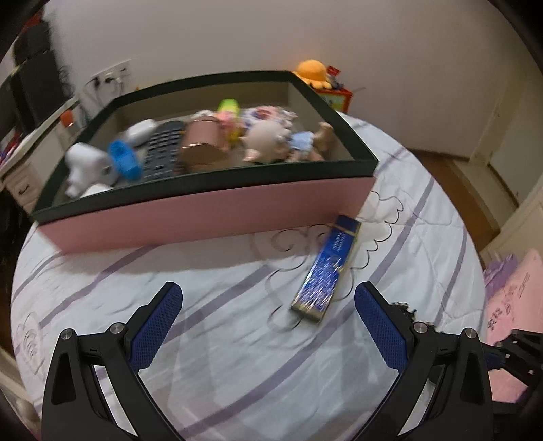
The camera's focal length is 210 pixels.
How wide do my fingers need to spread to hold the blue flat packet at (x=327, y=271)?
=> About 1.8 centimeters.
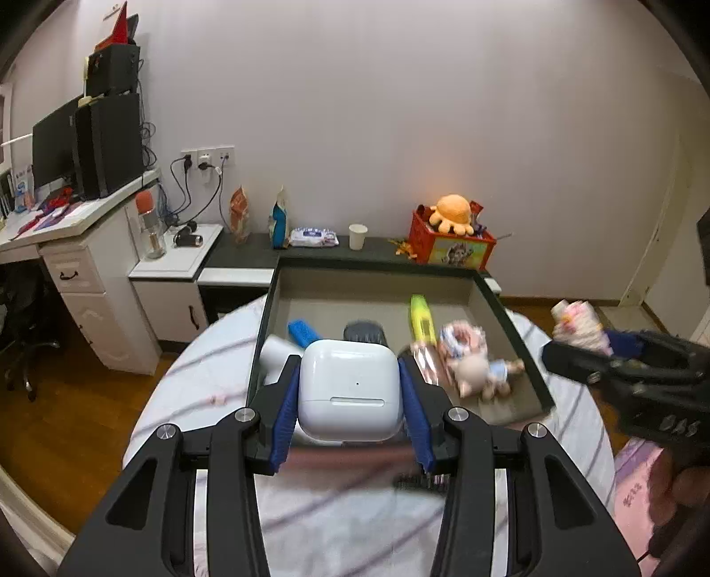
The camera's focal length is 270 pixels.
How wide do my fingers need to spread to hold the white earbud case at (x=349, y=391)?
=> About 4.0 centimeters.
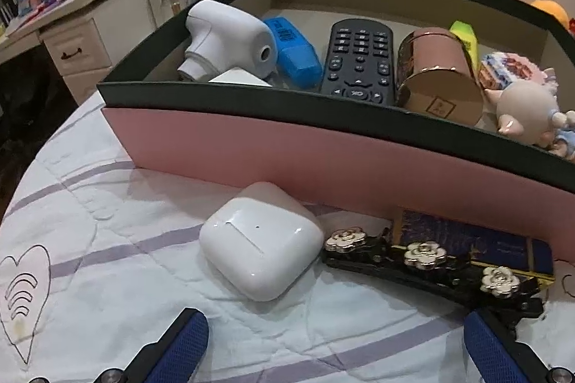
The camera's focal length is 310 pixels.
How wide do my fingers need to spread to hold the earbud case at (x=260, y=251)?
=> About 4.1 centimeters.
